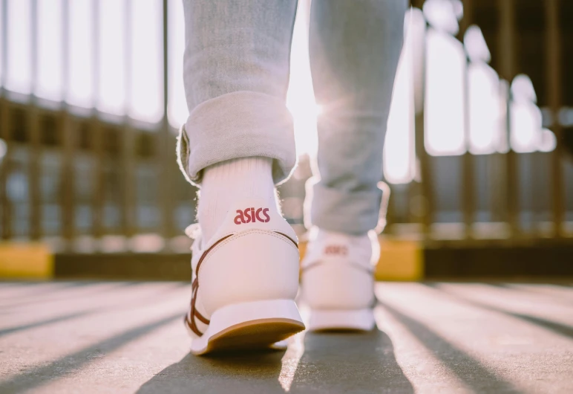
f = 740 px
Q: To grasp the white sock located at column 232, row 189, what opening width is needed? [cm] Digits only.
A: 7.3
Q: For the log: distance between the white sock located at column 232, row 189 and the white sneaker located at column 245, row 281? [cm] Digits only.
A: 7.3
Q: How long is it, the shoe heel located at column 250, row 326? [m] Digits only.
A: 0.079
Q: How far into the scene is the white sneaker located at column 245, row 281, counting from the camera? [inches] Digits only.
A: 21.1
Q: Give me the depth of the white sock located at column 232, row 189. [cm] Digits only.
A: 56.2
